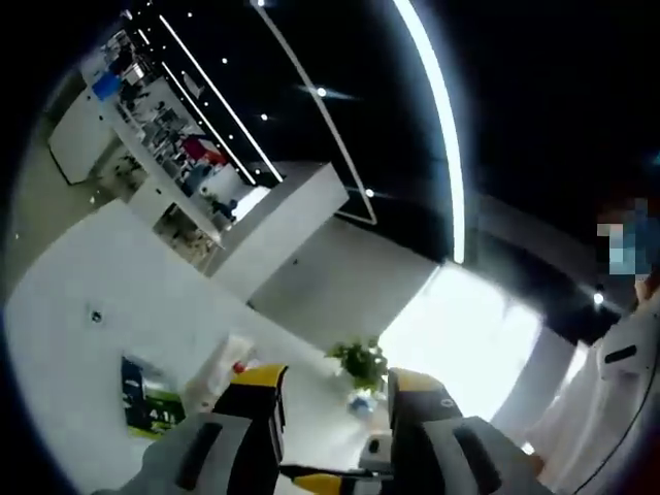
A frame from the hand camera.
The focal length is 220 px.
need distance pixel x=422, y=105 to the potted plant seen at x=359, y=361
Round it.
7 feet
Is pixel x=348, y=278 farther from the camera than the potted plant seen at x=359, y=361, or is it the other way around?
pixel x=348, y=278
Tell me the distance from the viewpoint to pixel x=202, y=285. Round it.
3 feet
